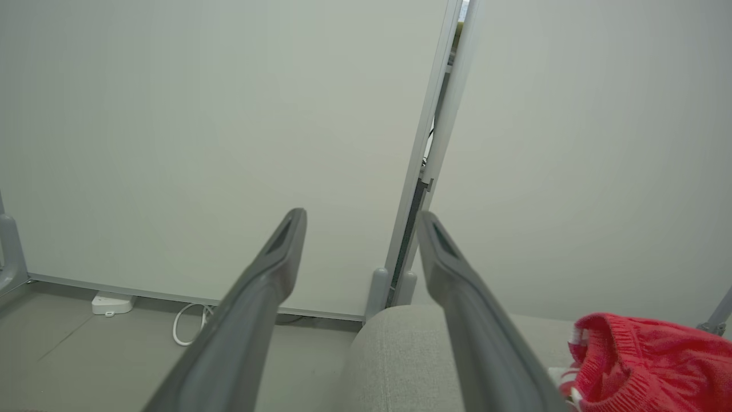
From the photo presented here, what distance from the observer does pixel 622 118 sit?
0.64 meters

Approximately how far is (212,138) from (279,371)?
57.0 cm

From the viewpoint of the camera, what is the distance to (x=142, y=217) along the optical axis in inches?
25.81

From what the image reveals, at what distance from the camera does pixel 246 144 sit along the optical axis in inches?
24.25

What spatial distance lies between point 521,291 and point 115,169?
42.94 inches

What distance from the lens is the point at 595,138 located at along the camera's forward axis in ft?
2.15

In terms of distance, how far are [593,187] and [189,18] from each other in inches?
39.51

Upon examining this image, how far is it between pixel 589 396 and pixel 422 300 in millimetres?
575

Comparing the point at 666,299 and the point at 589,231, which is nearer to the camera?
the point at 589,231

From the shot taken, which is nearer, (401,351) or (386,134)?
(401,351)

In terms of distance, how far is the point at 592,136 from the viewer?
65.5 centimetres

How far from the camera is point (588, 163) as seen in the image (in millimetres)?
678

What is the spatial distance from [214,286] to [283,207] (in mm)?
299

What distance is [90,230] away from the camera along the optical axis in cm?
65.8

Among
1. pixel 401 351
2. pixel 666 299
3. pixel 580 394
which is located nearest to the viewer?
pixel 580 394

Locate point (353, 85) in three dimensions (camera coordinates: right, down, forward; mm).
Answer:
(-23, -248, 589)

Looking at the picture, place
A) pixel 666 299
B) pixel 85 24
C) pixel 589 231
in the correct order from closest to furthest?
pixel 85 24
pixel 589 231
pixel 666 299

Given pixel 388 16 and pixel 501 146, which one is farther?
pixel 501 146

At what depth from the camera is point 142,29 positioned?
0.53m

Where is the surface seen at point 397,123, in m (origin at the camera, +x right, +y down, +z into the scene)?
(0.074, -0.176, 0.622)

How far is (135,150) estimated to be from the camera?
0.60 meters

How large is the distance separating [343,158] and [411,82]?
0.22m

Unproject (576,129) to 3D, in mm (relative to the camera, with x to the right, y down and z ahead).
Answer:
(506, -174, 647)
